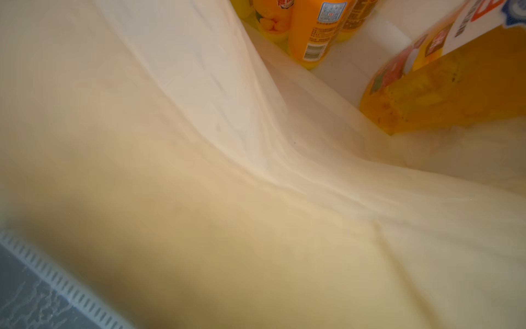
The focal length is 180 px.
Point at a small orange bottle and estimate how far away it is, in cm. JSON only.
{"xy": [318, 16], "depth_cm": 15.1}
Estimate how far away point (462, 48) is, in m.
0.117
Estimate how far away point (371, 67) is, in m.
0.248
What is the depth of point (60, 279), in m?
0.294
